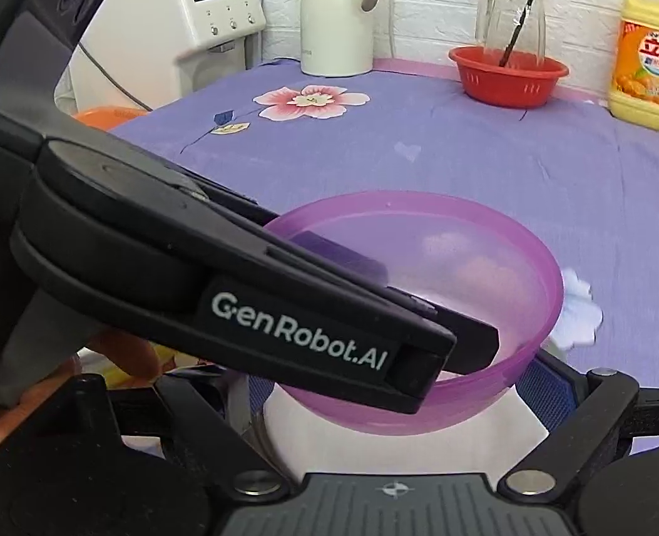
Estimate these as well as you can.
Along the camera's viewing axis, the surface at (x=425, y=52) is 784 mm out.
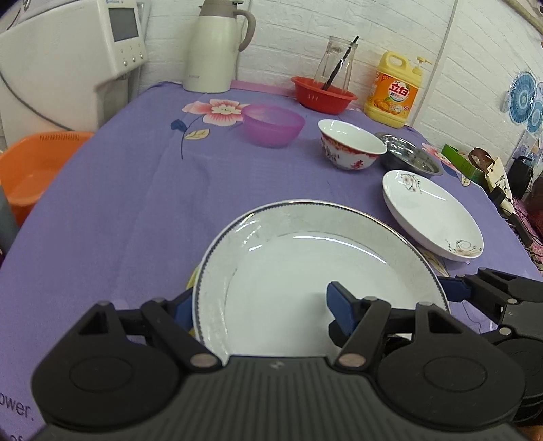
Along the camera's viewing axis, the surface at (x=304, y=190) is 307 mm out.
